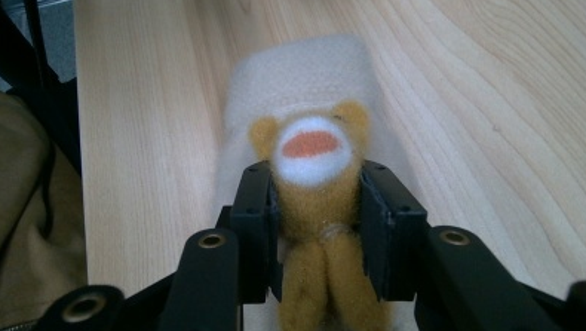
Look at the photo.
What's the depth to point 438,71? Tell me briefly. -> Estimated at 19.1 centimeters.
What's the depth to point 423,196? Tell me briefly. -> Estimated at 16.7 centimeters.
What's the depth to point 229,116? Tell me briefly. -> Estimated at 18.4 centimeters.
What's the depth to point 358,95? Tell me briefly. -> Estimated at 16.8 centimeters.
